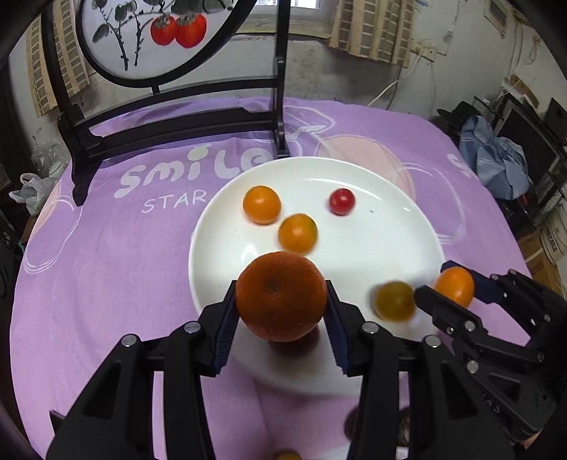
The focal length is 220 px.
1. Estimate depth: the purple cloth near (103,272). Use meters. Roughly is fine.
0.18 meters
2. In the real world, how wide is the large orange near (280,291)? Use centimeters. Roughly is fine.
4 centimeters
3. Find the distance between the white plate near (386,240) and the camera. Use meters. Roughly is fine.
0.23 meters
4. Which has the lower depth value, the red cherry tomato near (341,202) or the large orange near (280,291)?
the large orange
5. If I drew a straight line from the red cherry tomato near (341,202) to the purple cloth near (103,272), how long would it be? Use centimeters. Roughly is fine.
28 centimeters
